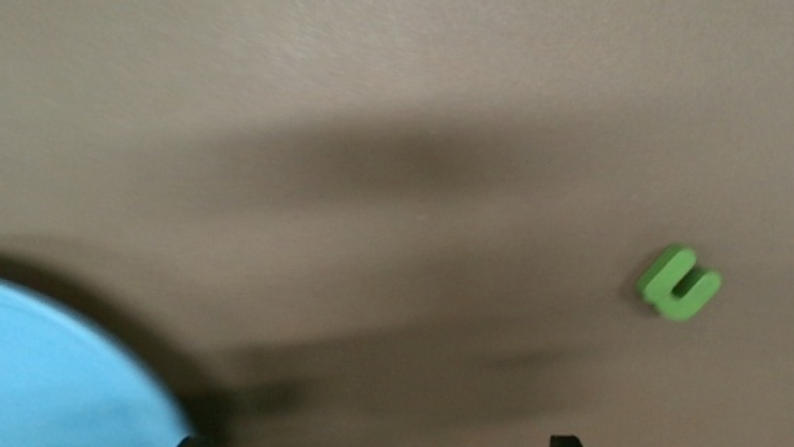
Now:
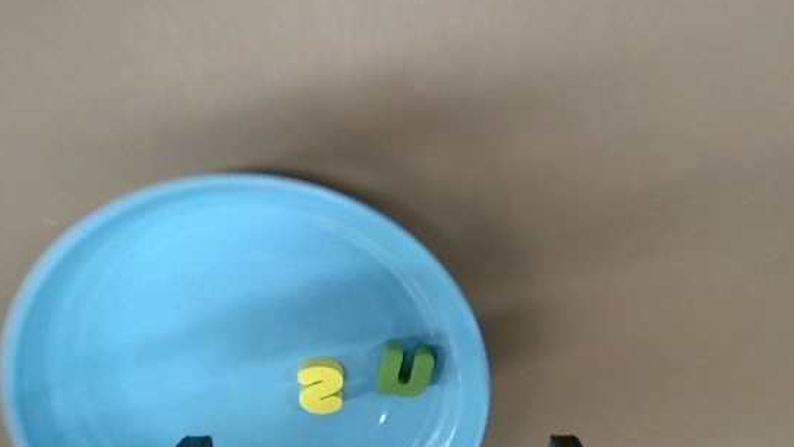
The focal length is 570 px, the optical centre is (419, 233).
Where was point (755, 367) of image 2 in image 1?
out of view
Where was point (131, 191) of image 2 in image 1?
out of view
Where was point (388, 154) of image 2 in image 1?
[131, 251]
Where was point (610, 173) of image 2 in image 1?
[397, 303]
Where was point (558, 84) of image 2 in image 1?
[337, 195]
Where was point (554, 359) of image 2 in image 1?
out of view
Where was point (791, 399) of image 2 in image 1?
out of view
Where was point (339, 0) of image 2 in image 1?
[76, 72]
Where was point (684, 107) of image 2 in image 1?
[489, 239]
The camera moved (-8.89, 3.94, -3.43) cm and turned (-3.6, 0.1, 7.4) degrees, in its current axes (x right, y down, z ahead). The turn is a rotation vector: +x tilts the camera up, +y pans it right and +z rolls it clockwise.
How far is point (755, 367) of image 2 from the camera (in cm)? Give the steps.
Match in image 1: out of view, so can't triangulate
Depth by eye ≈ 28.4 cm
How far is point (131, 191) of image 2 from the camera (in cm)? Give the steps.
Match in image 1: out of view, so can't triangulate
Depth by eye ≈ 22.9 cm
